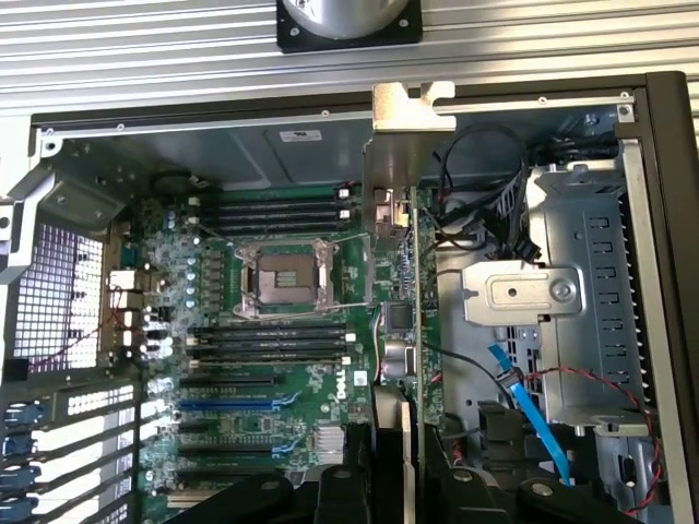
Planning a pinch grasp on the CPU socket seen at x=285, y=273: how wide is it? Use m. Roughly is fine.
0.09 m

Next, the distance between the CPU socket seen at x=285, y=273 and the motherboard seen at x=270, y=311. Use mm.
39 mm

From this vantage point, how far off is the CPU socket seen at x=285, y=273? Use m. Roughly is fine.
0.41 m

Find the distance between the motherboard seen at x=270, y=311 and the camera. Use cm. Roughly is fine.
41 cm

